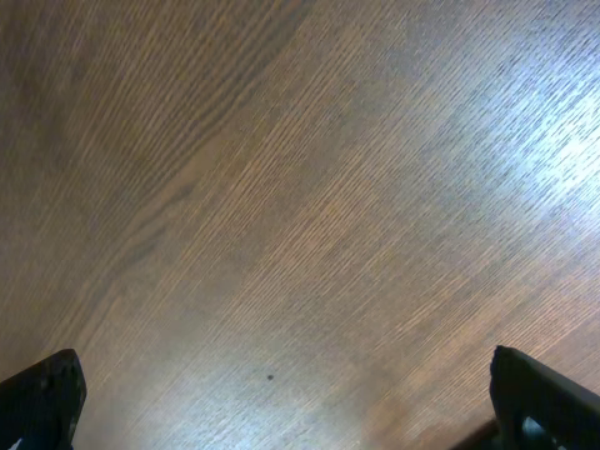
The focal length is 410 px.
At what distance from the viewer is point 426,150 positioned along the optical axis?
0.820 ft

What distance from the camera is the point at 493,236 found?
0.906 feet

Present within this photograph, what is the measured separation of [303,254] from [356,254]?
37 millimetres

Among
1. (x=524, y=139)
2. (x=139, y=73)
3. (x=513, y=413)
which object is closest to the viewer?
(x=513, y=413)

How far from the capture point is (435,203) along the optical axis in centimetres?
26.5

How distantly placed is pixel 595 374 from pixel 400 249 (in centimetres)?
20.0

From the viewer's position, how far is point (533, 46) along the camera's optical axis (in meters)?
0.227

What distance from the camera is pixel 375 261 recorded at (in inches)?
11.10

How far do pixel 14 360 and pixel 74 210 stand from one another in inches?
6.07

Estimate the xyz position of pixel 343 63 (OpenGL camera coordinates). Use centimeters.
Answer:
(2.4, 9.1, -22.8)

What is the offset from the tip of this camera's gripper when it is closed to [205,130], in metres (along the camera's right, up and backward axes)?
(-0.051, 0.091, -0.147)

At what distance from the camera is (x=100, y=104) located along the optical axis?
23.3 cm

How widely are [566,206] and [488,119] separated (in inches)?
3.26

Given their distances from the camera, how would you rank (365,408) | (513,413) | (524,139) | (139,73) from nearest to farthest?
(513,413), (139,73), (524,139), (365,408)

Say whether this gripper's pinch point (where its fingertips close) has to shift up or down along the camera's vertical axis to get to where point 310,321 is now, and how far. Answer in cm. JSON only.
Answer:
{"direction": "down", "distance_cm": 3.7}

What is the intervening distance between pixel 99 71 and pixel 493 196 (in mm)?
251

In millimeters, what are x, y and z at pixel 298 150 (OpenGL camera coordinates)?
(-1, 45, -248)

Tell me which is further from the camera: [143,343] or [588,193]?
[143,343]

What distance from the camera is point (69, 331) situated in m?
0.303

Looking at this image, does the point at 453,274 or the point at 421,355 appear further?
the point at 421,355

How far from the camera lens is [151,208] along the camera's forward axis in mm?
261

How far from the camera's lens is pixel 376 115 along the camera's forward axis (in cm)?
24.0

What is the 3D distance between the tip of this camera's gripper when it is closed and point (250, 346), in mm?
227

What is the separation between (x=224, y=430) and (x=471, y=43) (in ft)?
1.133

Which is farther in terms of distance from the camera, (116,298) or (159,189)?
(116,298)

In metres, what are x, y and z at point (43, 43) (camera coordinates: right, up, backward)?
(-0.144, 0.102, -0.218)

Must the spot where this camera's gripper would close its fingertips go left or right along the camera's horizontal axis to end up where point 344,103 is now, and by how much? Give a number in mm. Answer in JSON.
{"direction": "right", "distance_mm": 31}
